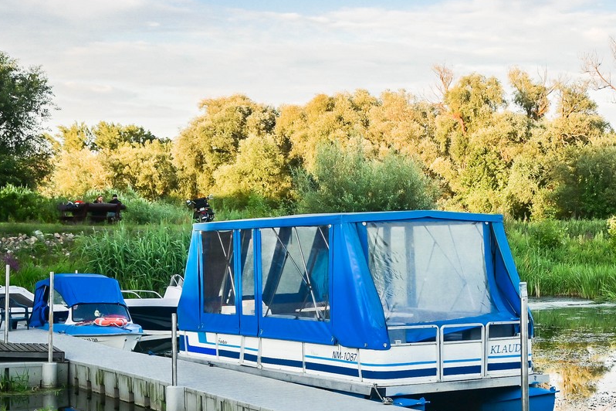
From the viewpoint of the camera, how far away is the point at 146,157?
254 feet

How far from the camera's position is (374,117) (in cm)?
7080

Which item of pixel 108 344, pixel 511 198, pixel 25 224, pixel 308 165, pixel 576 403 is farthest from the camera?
pixel 308 165

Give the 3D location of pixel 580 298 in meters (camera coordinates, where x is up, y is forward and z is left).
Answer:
(-2.74, 30.08, -8.02)

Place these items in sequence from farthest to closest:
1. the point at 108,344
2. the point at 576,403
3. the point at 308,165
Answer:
the point at 308,165, the point at 108,344, the point at 576,403

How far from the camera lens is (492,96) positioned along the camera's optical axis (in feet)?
200

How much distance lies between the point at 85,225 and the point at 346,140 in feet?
119

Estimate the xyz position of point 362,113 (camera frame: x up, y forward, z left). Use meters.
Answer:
(6.57, 74.15, -3.91)

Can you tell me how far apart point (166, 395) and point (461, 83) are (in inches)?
2023

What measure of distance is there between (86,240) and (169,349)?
983 cm

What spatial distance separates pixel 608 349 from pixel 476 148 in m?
39.6

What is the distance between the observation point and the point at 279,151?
72658 millimetres

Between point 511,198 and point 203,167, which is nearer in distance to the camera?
point 511,198

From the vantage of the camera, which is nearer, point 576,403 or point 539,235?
point 576,403

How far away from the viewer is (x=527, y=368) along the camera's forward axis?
710 cm

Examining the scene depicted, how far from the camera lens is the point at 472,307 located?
12.4 meters

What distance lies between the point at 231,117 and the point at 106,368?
63.5m

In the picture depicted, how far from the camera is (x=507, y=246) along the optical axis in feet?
42.1

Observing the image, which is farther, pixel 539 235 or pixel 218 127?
pixel 218 127

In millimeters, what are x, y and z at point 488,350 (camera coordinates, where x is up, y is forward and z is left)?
(-1682, 11891, -2095)

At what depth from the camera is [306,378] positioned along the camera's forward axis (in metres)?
12.8

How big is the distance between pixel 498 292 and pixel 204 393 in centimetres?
380

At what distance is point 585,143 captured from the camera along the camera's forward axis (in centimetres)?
5671
